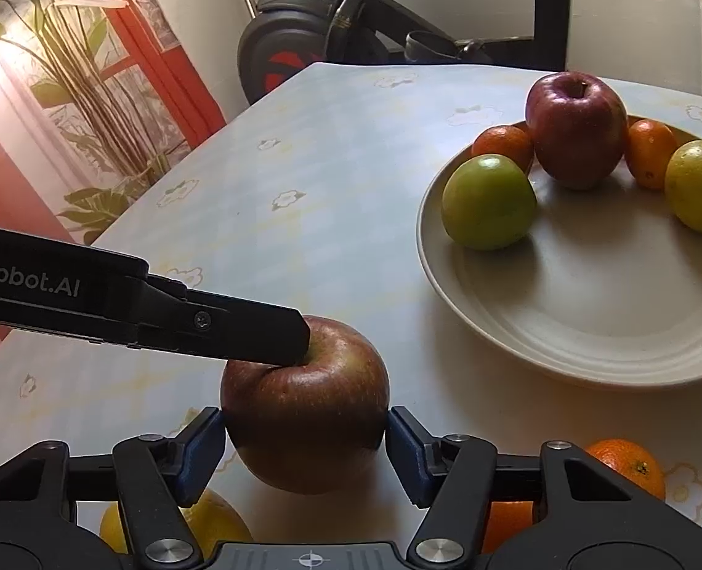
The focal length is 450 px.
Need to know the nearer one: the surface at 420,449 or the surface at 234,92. surface at 420,449
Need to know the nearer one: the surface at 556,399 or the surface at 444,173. surface at 556,399
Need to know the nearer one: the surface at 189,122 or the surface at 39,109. surface at 39,109
